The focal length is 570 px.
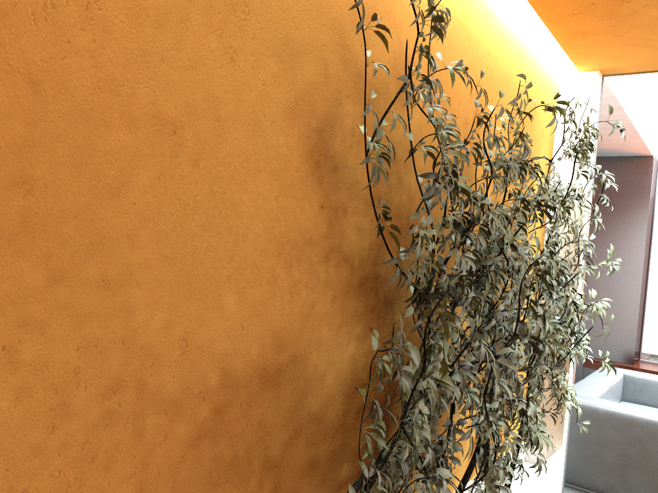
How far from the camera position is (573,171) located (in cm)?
347

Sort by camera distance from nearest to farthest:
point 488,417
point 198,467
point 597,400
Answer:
point 198,467 → point 488,417 → point 597,400

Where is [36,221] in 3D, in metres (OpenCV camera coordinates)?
(-0.57, -0.05, 1.11)

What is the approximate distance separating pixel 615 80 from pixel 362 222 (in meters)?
3.31

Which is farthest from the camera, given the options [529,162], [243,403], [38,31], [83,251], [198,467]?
[529,162]

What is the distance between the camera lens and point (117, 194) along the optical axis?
4.08 ft

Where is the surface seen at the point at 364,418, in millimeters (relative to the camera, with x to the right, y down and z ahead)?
(134, 659, 2184)

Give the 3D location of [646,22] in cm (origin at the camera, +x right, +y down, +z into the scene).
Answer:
(171, -121, 307)

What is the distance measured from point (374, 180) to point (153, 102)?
75 cm

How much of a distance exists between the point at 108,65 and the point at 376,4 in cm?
114

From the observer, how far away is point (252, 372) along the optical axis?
1649mm

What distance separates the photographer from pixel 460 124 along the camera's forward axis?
8.84 feet

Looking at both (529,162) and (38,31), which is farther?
(529,162)

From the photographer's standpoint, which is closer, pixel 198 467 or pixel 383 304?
pixel 198 467

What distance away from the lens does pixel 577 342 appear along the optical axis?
343 cm

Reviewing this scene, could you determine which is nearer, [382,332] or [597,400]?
[382,332]

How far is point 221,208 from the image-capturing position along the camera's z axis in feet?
4.91

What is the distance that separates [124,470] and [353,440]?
1.02 meters

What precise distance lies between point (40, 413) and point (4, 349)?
159 mm

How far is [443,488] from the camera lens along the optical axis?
1609 millimetres

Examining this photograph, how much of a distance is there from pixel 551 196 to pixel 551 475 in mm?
1950

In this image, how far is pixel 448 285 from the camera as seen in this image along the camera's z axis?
2128 mm

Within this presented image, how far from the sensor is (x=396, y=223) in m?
2.27
